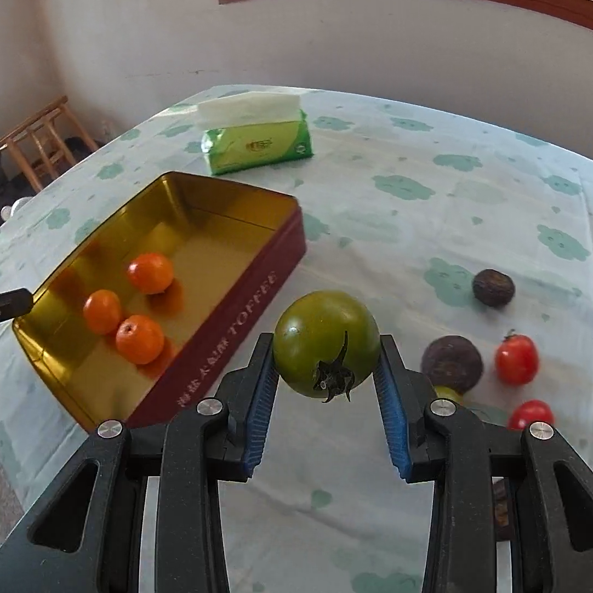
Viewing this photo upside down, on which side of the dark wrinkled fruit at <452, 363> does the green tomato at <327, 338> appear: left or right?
right

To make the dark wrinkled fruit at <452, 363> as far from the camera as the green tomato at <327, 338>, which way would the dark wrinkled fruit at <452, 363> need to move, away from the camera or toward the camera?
toward the camera

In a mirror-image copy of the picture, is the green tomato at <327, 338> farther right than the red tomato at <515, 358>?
yes

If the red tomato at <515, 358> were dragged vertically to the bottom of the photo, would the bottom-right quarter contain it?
yes

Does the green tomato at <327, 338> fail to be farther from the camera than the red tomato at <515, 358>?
yes

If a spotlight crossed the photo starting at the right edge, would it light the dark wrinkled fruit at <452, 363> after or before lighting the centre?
before

